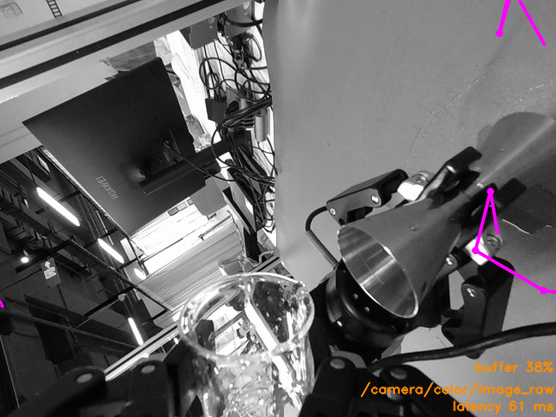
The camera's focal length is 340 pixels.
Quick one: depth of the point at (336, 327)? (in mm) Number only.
277
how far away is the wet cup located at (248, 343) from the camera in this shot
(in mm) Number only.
159
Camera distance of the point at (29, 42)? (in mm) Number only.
331
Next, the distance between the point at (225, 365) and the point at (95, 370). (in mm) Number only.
42
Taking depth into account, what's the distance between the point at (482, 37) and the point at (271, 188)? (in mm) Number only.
799
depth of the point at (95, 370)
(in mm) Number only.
108
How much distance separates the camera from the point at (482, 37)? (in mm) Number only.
276
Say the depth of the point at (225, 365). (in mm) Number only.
117
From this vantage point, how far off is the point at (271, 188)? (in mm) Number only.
1047
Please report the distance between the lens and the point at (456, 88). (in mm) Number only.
321
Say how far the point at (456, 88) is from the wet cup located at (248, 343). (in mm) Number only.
305
